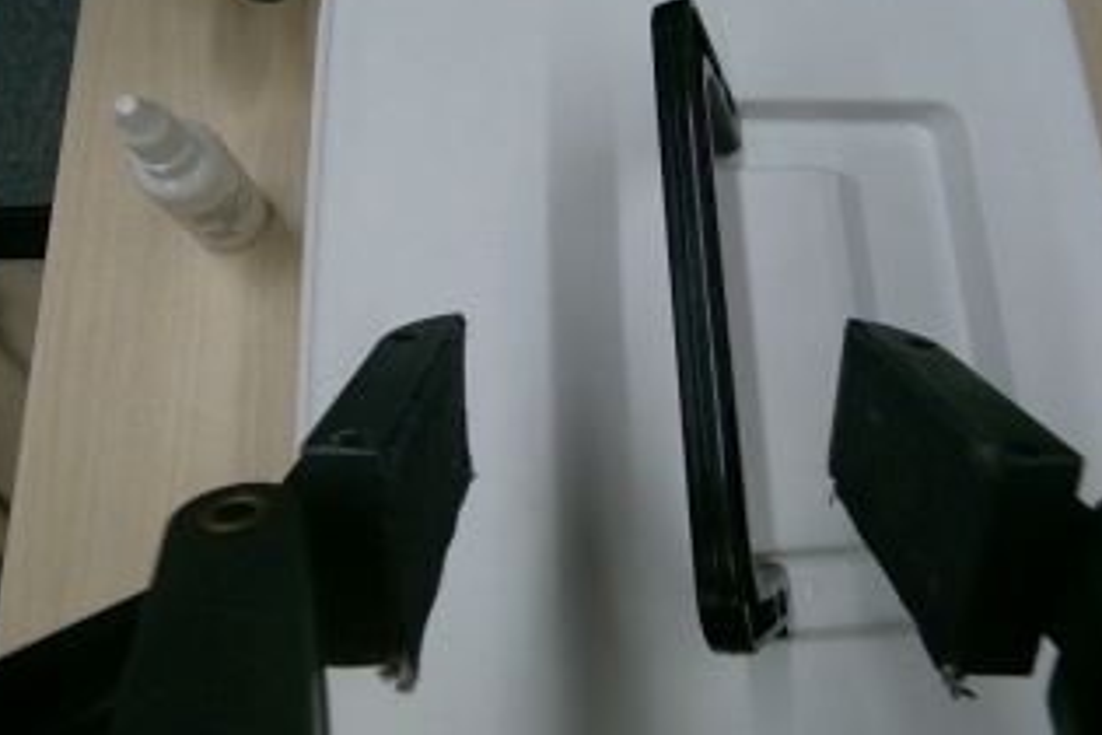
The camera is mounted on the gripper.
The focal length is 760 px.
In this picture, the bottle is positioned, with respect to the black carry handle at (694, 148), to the left.
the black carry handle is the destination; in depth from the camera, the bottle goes closer
